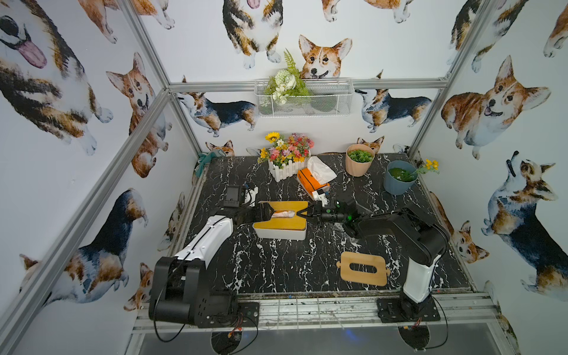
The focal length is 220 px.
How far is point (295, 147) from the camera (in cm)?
104.2
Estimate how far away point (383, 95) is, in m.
1.020
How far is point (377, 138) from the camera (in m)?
1.204
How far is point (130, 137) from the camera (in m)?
0.722
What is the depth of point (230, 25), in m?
0.791
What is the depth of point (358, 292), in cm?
81.7
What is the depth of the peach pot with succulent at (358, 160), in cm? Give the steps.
Physical size ≈ 12.6 cm
Opposite edges: (345, 160), (372, 160)
Size in pixels = 372 − 345 = 27 px
Depth = focal length × physical size ÷ size in pixels = 220 × 12.6 ÷ 27 = 102.7 cm
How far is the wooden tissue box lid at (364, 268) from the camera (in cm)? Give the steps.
Physical size ≈ 18.7 cm
Opposite edges: (339, 266), (389, 271)
Size in pixels = √((389 − 339)² + (271 − 266)²) = 50 px
Depth = focal length × physical size ÷ size in pixels = 220 × 18.7 ÷ 50 = 82.3 cm
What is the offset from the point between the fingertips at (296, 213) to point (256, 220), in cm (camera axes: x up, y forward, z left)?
-1.2, -7.2, 14.2
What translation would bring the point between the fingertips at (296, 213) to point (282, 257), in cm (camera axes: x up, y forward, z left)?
-17.8, 2.0, 5.6
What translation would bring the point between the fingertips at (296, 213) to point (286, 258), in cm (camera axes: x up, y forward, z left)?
-18.4, 2.1, 4.2
